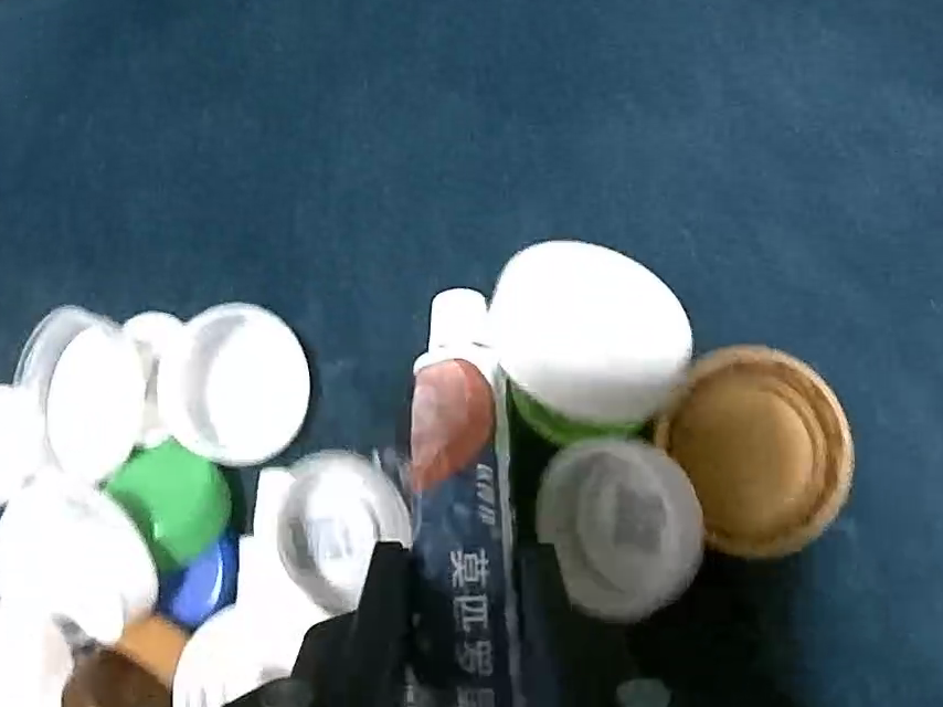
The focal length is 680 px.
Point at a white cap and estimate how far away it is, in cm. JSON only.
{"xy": [594, 333], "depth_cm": 13.0}
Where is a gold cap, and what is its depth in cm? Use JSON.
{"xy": [759, 454], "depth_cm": 12.7}
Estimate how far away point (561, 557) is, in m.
0.122
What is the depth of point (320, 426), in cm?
14.9
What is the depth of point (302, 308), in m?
0.158
